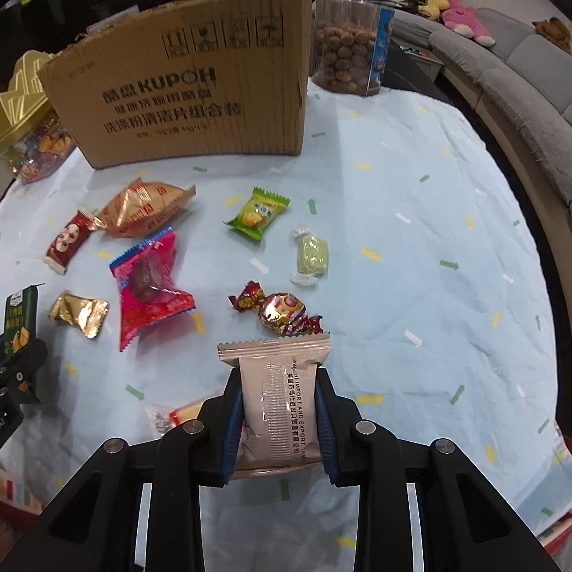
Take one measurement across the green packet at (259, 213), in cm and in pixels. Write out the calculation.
Actual size ≈ 2.1 cm
Edge pixels: (246, 202), (270, 222)
Apparent size = √((270 − 246)² + (222 − 202)²) = 31 px
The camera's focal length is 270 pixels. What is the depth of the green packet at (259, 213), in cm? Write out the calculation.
Depth = focal length × actual size / apparent size = 270 × 2.1 / 31 = 18.3 cm
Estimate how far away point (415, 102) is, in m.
0.257
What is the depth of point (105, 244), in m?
0.190
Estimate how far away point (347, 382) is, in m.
0.148
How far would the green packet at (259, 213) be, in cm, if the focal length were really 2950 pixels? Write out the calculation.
Depth = focal length × actual size / apparent size = 2950 × 2.1 / 31 = 199.8 cm
